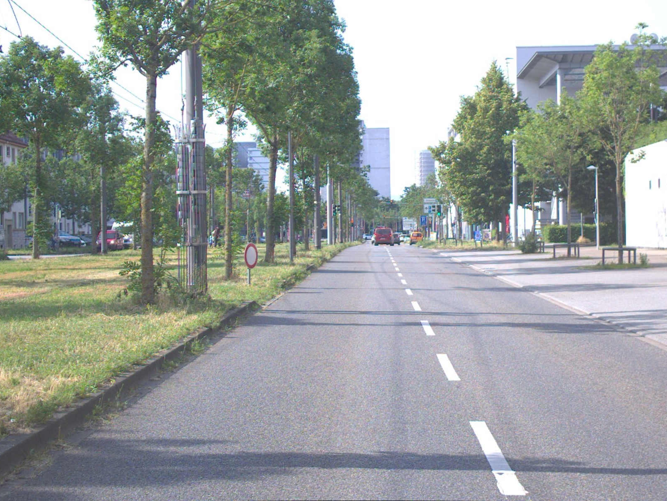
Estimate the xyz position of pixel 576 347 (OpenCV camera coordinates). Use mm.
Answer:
(3019, 1195, 17708)

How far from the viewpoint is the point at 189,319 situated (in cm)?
1931

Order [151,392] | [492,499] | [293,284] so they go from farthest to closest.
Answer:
[293,284] → [151,392] → [492,499]

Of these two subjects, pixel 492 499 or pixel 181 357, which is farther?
pixel 181 357

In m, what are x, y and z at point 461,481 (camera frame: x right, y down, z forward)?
(0.77, 1.37, 8.58)

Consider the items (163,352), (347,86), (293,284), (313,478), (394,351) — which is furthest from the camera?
(347,86)

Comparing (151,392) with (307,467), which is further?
(151,392)

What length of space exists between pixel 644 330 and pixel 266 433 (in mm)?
11666

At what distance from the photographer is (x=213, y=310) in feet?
69.1

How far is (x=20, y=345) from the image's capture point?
15.3 meters

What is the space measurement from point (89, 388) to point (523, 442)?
3467mm

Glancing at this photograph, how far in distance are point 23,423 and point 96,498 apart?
6.16 feet

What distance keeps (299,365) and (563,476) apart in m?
6.74

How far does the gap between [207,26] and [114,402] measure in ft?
36.1

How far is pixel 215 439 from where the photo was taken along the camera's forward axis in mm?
10002

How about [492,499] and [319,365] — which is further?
[319,365]

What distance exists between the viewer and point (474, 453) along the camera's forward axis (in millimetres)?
9489

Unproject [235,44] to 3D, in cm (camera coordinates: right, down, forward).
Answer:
(-166, -345, 2415)

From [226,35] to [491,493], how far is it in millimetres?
17282

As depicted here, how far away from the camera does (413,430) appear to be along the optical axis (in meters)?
10.6

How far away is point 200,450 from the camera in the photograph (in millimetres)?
9584

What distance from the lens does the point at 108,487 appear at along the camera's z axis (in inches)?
325

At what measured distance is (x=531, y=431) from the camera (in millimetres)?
10428
